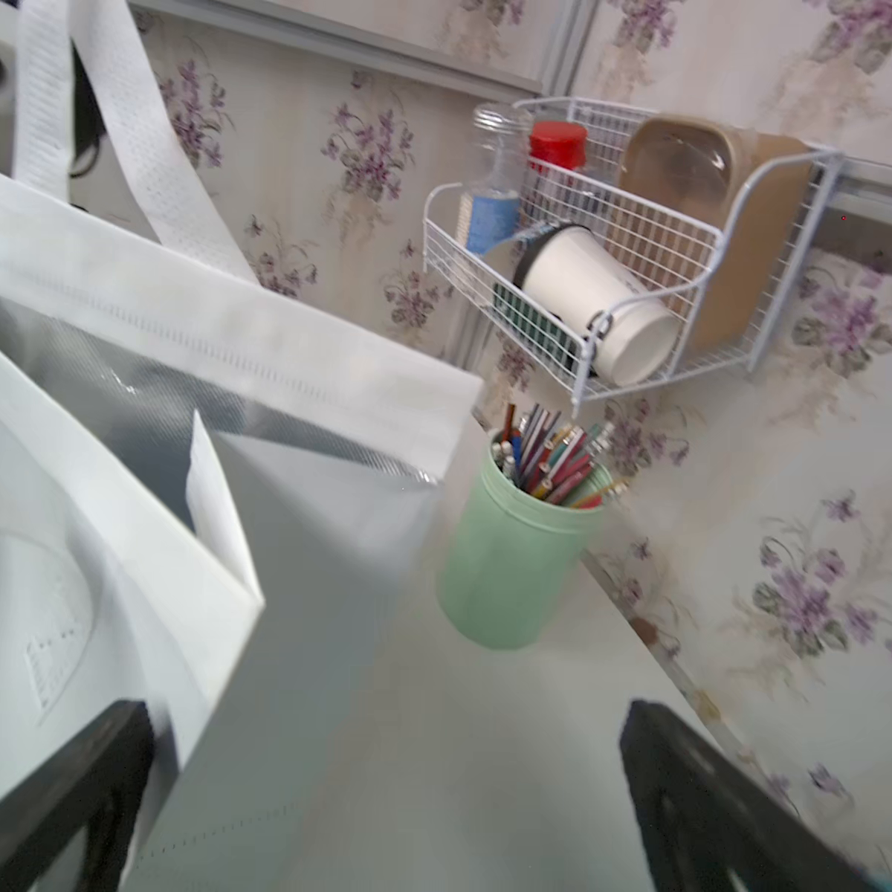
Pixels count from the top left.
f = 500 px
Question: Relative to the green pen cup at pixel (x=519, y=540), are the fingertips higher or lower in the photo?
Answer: Lower.

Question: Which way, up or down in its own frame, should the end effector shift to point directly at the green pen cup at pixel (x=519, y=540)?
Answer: Down.

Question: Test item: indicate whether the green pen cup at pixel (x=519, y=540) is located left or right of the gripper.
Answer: Right.

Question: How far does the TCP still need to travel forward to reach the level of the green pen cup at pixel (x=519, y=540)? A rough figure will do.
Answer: 25cm.

